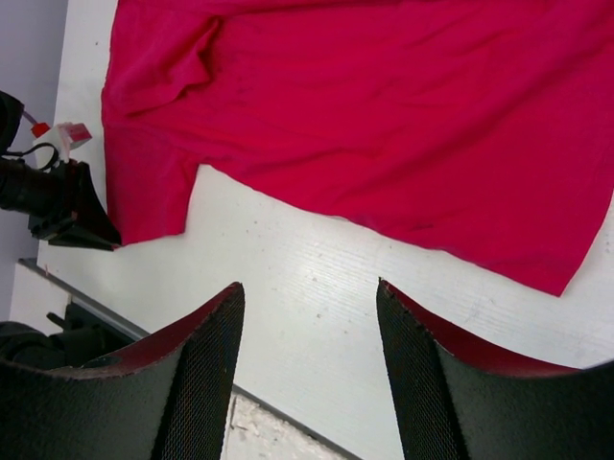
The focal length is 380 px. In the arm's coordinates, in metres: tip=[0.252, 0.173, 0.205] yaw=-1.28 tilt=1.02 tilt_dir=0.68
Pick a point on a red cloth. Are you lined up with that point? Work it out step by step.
Red cloth: at (446, 125)
Going straight down, the gripper lands at: (437, 264)
Offset right in the image ≈ 0.012 m
Offset up in the image ≈ 0.112 m
Image right, in the arm's axes = (cos(yaw), sin(yaw)) = (cos(-1.28), sin(-1.28)) = (0.287, -0.958)
Image up, in the arm's axes = (-sin(yaw), cos(yaw)) = (0.958, 0.287)
Move = offset right · image right + offset up · image up = 0.012 · (0.287, -0.958) + 0.112 · (0.958, 0.287) = (0.111, 0.021) m
Target = tip + move = (0.252, 0.173) + (0.111, 0.021) = (0.363, 0.194) m
Length of the move = √(0.111² + 0.021²) = 0.113 m
Lined up (within 0.02 m)? 0.113 ≥ 0.02, so no
